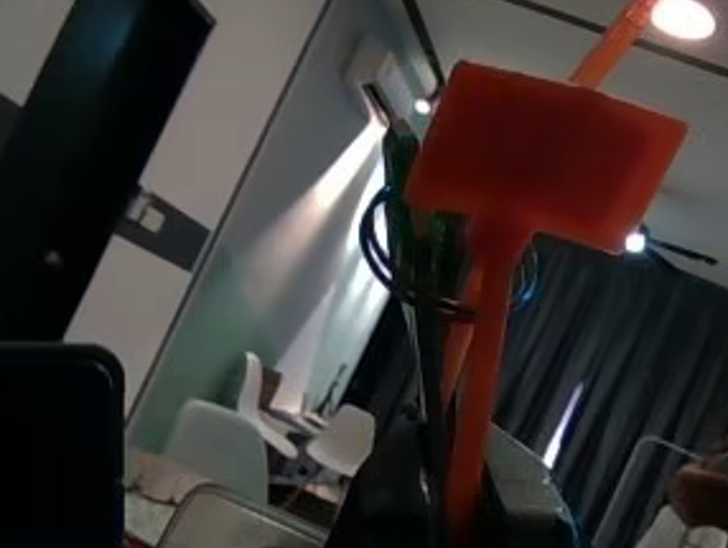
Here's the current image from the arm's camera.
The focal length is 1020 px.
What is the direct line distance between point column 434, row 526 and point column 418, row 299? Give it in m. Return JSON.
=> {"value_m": 0.024}
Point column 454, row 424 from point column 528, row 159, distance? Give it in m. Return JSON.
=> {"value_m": 0.024}
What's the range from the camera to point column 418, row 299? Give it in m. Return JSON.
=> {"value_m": 0.095}
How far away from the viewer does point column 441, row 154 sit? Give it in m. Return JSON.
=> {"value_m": 0.091}
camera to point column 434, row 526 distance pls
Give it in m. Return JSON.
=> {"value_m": 0.080}
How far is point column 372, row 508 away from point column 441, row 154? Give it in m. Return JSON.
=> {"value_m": 0.032}
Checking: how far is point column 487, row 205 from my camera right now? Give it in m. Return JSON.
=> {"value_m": 0.091}
